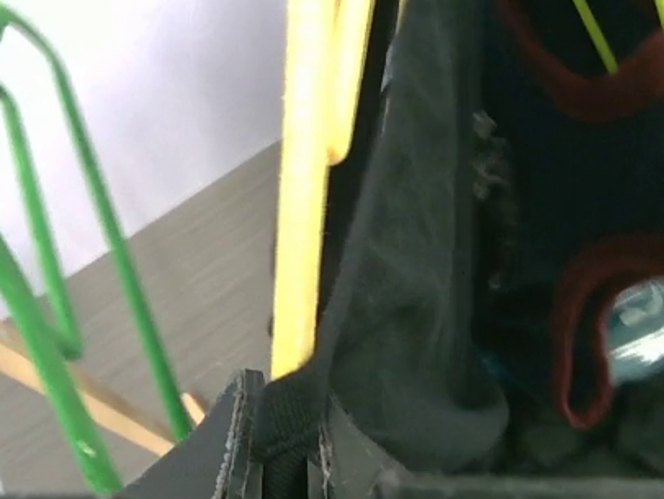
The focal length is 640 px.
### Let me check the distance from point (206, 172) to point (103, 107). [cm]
17.0 cm

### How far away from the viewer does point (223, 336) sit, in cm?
71.2 cm

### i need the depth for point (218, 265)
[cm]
76.1 cm

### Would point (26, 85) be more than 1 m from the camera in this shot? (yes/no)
no

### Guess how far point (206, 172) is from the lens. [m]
0.813 m

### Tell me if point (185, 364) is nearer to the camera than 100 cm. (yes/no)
yes

